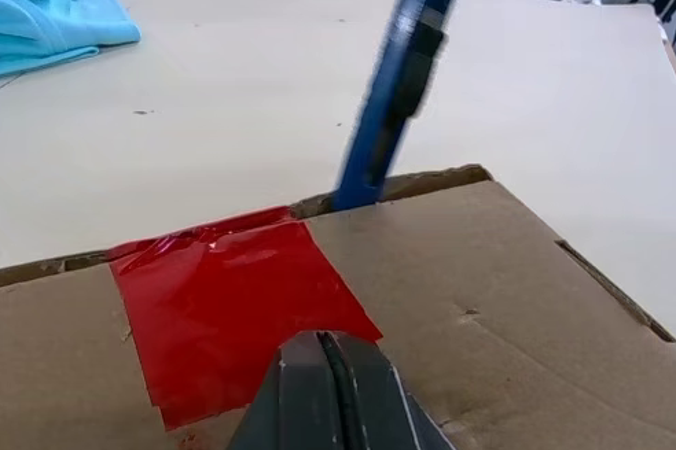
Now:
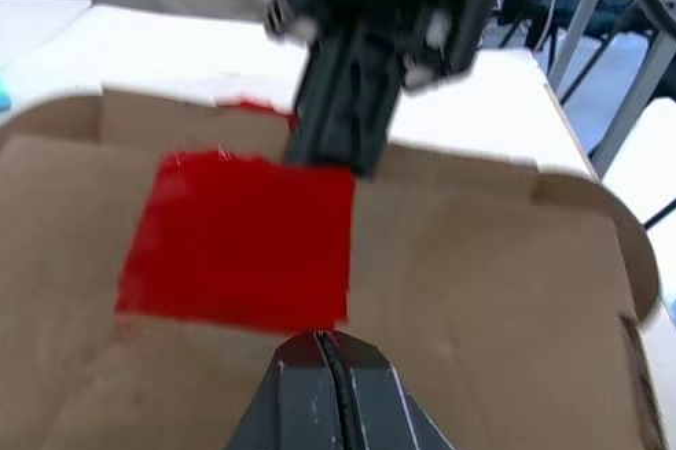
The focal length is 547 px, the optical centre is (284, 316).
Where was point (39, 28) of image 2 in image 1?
out of view
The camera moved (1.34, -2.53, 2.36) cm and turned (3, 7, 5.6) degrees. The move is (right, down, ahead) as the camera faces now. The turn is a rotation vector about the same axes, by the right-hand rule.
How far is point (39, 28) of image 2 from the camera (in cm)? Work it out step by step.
Same point in image 1: out of view, so can't triangulate
Estimated depth ≈ 48.4 cm
